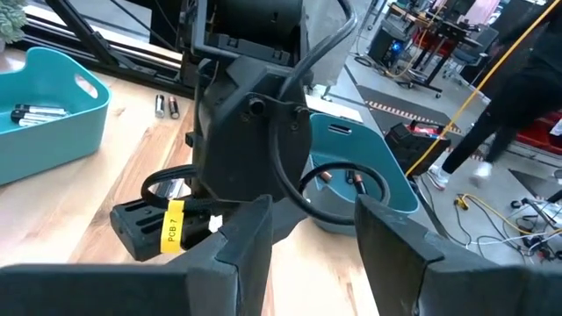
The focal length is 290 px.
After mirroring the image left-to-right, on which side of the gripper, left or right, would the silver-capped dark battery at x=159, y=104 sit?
right
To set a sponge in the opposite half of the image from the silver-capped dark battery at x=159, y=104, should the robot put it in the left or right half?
right
